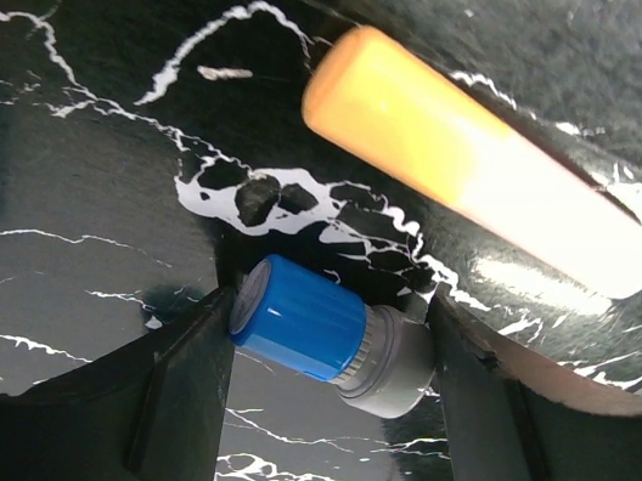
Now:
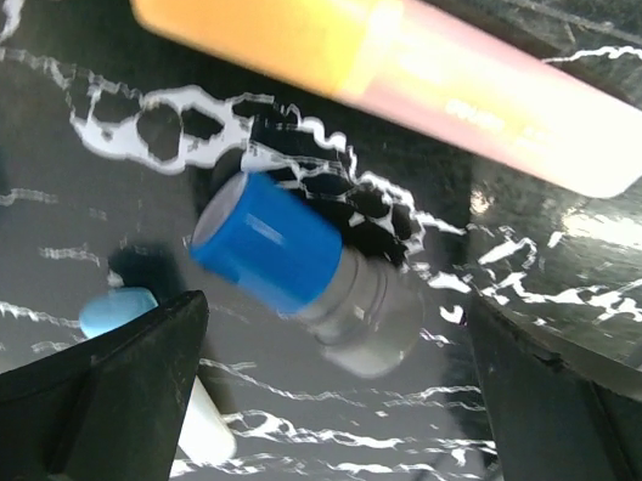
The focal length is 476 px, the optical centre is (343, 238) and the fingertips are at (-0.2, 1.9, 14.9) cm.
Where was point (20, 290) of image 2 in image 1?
[47, 327]
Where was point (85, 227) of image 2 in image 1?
[145, 275]
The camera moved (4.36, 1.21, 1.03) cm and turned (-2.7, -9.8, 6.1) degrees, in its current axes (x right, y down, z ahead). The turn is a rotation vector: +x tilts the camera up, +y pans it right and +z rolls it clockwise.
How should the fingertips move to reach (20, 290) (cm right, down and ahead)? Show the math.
Same point in image 1: (47, 327)
Lens distortion: small
Corrected for the turn = (47, 327) rotated by (2.7, 9.8, -6.1) degrees = (160, 322)
Parallax in x = 160 - 20 = 140 px
Pixels from centre = 160 - 343 = -183 px
Depth = (focal length · move right - pixels from centre · move ahead) / parallax = (476 · 4.36 - (-183) · 1.03) / 140 = (2075.36 - (-188.49)) / 140 = 2263.85 / 140 = 16.2 cm
Right of the camera ≈ -11.2 cm
Down from the camera ≈ 1.8 cm
Offset = (right, down, depth) - fingertips = (-11.2, 1.8, 16.2) - (-0.2, 1.9, 14.9) = (-11.0, -0.1, 1.3) cm
Between the fingers? no
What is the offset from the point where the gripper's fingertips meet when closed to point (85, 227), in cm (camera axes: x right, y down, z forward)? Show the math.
Same point in image 1: (145, 275)
Lens distortion: small
Corrected for the turn = (145, 275) rotated by (2.7, 9.8, -6.1) degrees = (239, 267)
Parallax in x = 239 - 85 = 154 px
Pixels from centre = 239 - 343 = -104 px
Depth = (focal length · move right - pixels from centre · move ahead) / parallax = (476 · 4.36 - (-104) · 1.03) / 154 = (2075.36 - (-107.12)) / 154 = 2182.48 / 154 = 14.2 cm
Right of the camera = (x - centre x) · depth / focal length = (85 - 343) · 14.2 / 476 = -7.7 cm
Down from the camera = (y - centre y) · depth / focal length = (227 - 238) · 14.2 / 476 = -0.3 cm
Offset = (right, down, depth) - fingertips = (-7.7, -0.3, 14.2) - (-0.2, 1.9, 14.9) = (-7.5, -2.2, -0.7) cm
Between the fingers? no
